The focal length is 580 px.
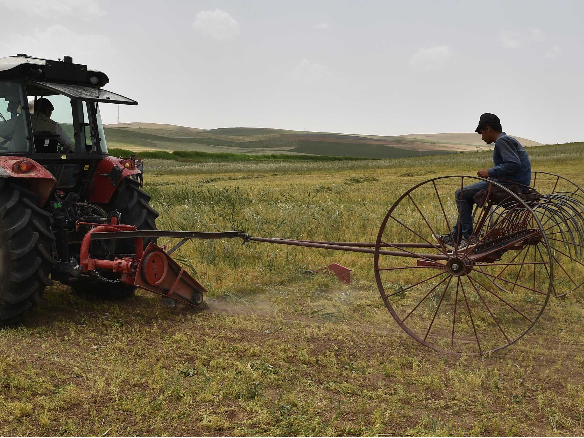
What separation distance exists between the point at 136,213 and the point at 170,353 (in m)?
1.83

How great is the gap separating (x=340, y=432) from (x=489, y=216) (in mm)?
2884

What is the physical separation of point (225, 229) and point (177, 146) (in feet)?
220

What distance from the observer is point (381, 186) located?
19.1m

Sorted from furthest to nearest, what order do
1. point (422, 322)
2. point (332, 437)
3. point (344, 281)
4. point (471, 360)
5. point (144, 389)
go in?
point (344, 281) → point (422, 322) → point (471, 360) → point (144, 389) → point (332, 437)

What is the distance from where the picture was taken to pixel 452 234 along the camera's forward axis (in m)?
5.09

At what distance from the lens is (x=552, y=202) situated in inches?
204

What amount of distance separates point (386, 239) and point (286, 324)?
12.3 feet

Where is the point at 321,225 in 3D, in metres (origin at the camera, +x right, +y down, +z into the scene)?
(0.47, 0.11, 9.39)

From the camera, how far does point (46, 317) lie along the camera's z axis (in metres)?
5.37

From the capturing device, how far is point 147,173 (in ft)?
109

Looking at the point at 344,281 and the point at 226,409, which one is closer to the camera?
the point at 226,409

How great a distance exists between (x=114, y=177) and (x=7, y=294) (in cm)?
155

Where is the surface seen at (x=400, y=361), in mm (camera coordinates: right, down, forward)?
(815, 1074, 4430)

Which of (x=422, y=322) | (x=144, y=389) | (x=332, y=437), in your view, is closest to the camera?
(x=332, y=437)

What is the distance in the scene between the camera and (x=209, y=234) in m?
5.25

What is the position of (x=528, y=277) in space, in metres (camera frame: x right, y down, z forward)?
(2.75, 0.68, 6.97)

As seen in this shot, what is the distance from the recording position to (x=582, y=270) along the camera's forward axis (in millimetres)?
7112

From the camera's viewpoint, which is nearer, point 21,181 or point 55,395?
point 55,395

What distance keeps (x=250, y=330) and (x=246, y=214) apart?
551 cm

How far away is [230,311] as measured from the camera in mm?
5746

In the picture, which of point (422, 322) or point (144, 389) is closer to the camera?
point (144, 389)

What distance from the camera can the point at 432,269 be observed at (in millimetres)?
7159
